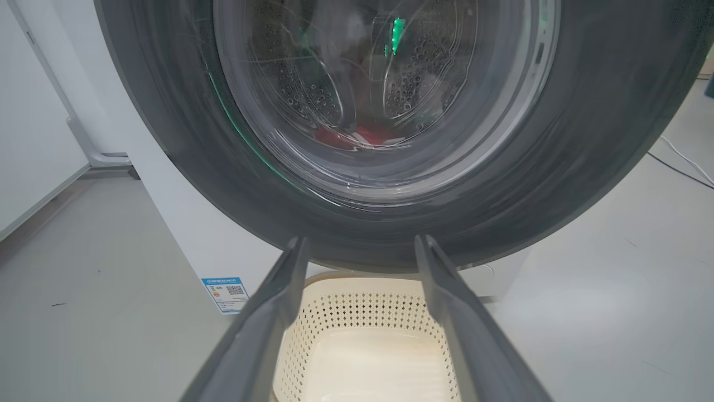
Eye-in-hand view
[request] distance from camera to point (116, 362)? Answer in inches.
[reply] 15.0
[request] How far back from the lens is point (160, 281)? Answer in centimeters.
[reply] 48.9
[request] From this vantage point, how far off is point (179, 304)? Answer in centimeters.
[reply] 46.7
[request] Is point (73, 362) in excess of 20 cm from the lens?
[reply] Yes
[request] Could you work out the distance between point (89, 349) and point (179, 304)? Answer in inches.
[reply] 5.2
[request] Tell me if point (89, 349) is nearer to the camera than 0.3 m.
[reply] No
